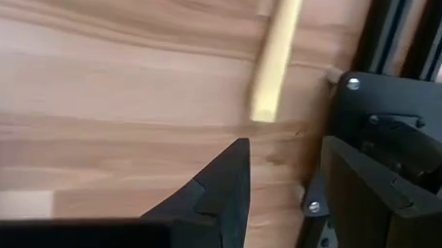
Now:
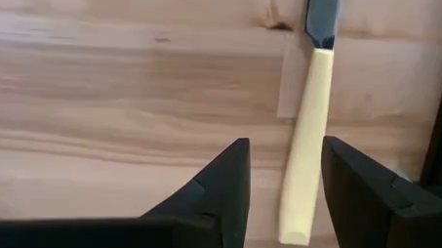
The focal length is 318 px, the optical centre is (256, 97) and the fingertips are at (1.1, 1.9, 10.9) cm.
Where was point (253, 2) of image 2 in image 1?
out of view
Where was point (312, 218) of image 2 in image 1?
[277, 101]
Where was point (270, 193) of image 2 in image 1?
[242, 83]
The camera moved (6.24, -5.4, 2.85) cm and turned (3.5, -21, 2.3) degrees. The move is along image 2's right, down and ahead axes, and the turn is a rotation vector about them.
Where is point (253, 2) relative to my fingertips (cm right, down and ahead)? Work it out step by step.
Same point in image 1: out of view, so can't triangulate
Estimated depth ≈ 15.1 cm
Right of the camera = (x - centre x) · depth / focal length = (253 - 256) · 15.1 / 318 = -0.1 cm
Down from the camera = (y - centre y) · depth / focal length = (2 - 97) · 15.1 / 318 = -4.5 cm
From the fingertips = (right, down, depth) - fingertips = (-0.1, -4.5, 15.1) - (1.1, 1.9, 10.9) = (-1.2, -6.4, 4.2) cm
Between the fingers? no
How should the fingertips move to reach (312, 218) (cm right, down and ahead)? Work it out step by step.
Same point in image 1: (277, 101)
Lens distortion: small
Corrected for the turn = (277, 101) rotated by (-3.5, 21, -2.3) degrees = (404, 119)
Parallax in y = 119 - 218 = -99 px
Pixels from centre = 119 - 97 = 22 px
Depth = (focal length · move down - pixels from centre · move ahead) / parallax = (318 · (-5.4) - 22 · 2.85) / (-99) = (-1717.2 - 62.7) / (-99) = -1779.9 / (-99) = 18.0 cm
Right of the camera = (x - centre x) · depth / focal length = (312 - 256) · 18.0 / 318 = 3.2 cm
Down from the camera = (y - centre y) · depth / focal length = (218 - 97) · 18.0 / 318 = 6.8 cm
From the fingertips = (right, down, depth) - fingertips = (3.2, 6.8, 18.0) - (1.1, 1.9, 10.9) = (2.1, 4.9, 7.1) cm
Between the fingers? no
